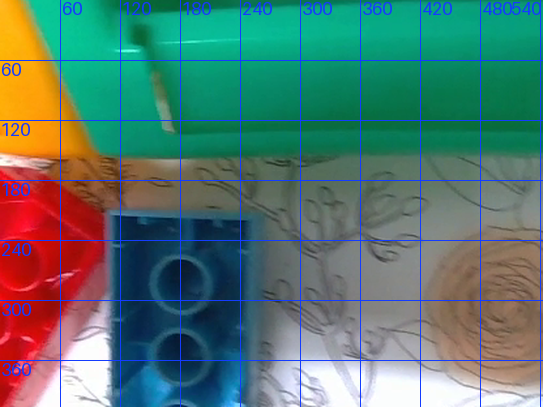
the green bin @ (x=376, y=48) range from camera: 8.3 centimetres
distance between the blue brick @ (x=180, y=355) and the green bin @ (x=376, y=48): 7.5 centimetres
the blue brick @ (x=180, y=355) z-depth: 11.3 centimetres
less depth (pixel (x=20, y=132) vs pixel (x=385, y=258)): pixel (x=20, y=132)
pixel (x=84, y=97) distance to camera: 8.6 centimetres
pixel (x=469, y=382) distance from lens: 12.3 centimetres
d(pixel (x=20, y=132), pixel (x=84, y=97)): 1.8 centimetres
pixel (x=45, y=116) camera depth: 9.1 centimetres
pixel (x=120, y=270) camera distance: 10.7 centimetres
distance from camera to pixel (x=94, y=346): 13.1 centimetres
